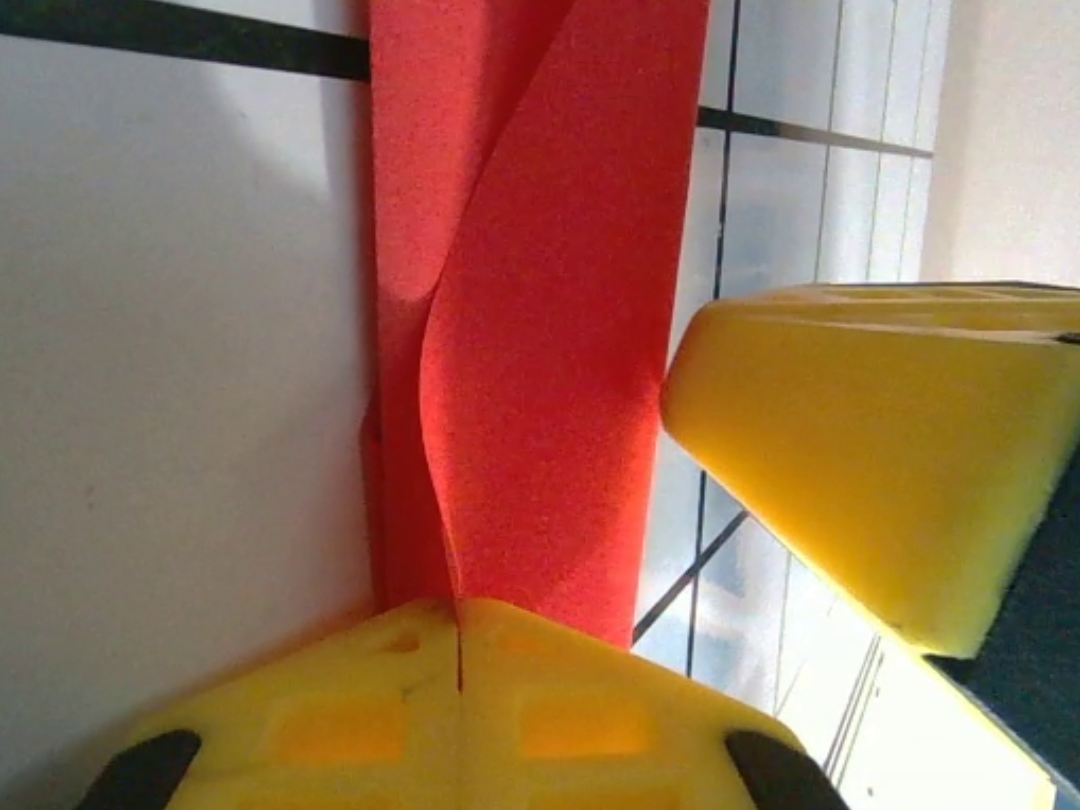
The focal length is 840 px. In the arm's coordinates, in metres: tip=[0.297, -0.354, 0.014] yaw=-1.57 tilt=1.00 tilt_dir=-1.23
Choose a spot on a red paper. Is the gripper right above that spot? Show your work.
Red paper: at (540, 22)
Spot straight below the gripper: (394, 621)
Error right in the image ≈ 0.020 m
Error up in the image ≈ 0.069 m
Image right, in the arm's axes = (cos(yaw), sin(yaw)) = (cos(-1.57), sin(-1.57)) = (0.001, -1.000)
Image up, in the arm's axes = (-sin(yaw), cos(yaw)) = (1.000, 0.001)
Move = error right · image right + error up · image up = 0.020 · (0.001, -1.000) + 0.069 · (1.000, 0.001) = (0.069, -0.020) m
New position = tip + move = (0.297, -0.354) + (0.069, -0.020) = (0.366, -0.374) m
Distance to move = √(0.069² + (-0.020)²) = 0.072 m
Lined up (within 0.02 m)? 0.072 ≥ 0.02, so no
